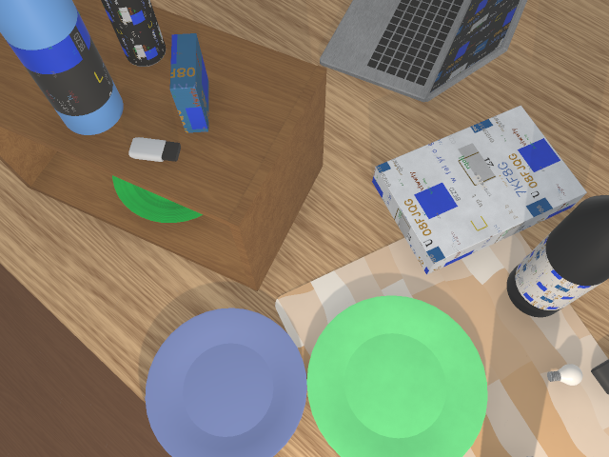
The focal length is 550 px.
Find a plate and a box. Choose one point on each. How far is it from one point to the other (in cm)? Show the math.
Plate: pixel (397, 382), depth: about 79.5 cm
Box: pixel (476, 188), depth: about 86.4 cm
Gap in the image plane: about 31.5 cm
Depth gap = 86.4 - 79.5 = 6.9 cm
Total distance = sqrt(gap in the image plane^2 + depth gap^2) = sqrt(31.5^2 + 6.9^2) = 32.2 cm
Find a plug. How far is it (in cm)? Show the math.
Position in the image: (154, 149)
Opposite edges: (130, 147), (179, 153)
Span in the image = sqrt((179 - 130)^2 + (153 - 147)^2) = 49 px
Actual span: about 5.9 cm
Distance from the camera = focal length * actual span / span in the image = 550 * 5.9 / 49 = 66.2 cm
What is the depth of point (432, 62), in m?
1.017
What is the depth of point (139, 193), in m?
0.901
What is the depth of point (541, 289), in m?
0.753
